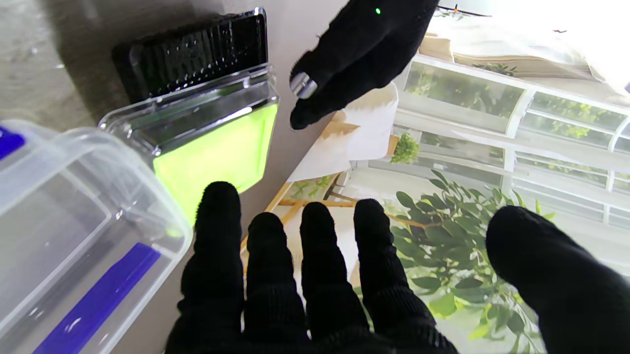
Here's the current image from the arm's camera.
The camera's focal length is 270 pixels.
**Question:** Compute the depth of point (223, 329) in camera coordinates. Report lengths in cm. Number only.
**Answer:** 6.8

**Question:** Compute the depth of point (140, 260) in camera coordinates. Report lengths in cm. Number only.
**Answer:** 21.6

**Question:** Compute the depth of point (505, 50) in camera coordinates. Report lengths in cm. Number only.
**Answer:** 161.1

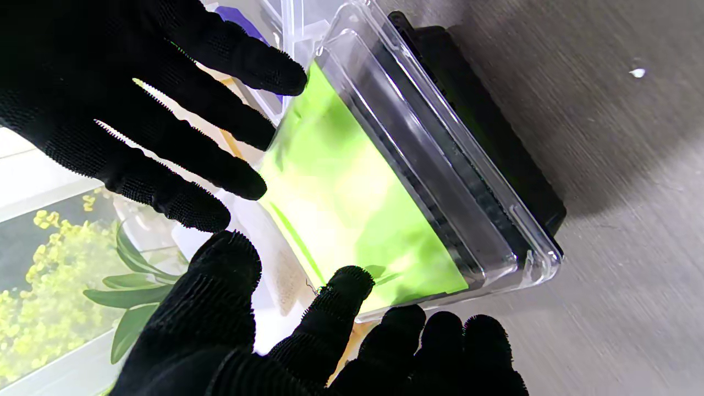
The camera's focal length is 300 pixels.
**Question:** Compute the depth of point (106, 303) in camera coordinates. Report lengths in cm. Number only.
**Answer:** 36.0

**Question:** Compute the depth of point (356, 110) in camera coordinates. Report lengths in cm. Number only.
**Answer:** 11.5

**Question:** Compute the depth of point (84, 293) in camera coordinates. Report lengths in cm. Number only.
**Answer:** 35.5

